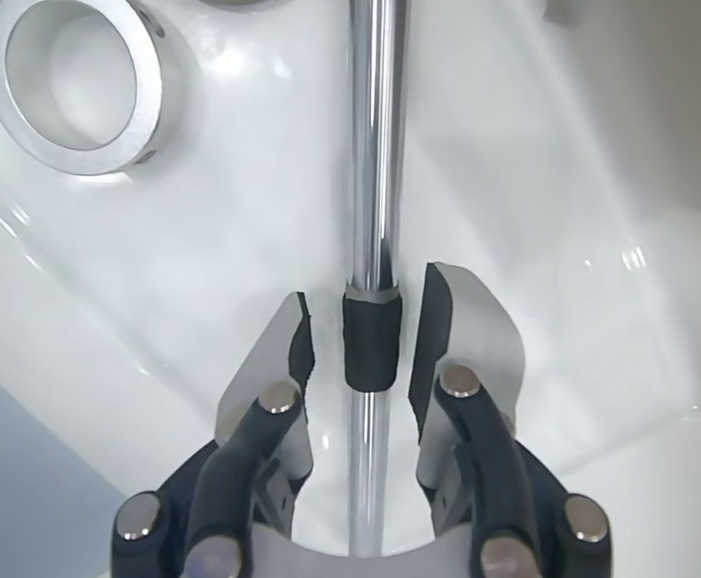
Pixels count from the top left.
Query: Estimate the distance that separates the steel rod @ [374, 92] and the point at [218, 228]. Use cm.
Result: 6.6 cm
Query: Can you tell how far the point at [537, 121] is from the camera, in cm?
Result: 11.1 cm
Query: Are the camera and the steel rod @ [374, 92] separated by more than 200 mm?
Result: No
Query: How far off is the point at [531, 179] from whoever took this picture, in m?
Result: 0.119 m
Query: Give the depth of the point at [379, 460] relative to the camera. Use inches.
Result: 6.2 in
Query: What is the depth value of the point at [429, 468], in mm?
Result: 89 mm
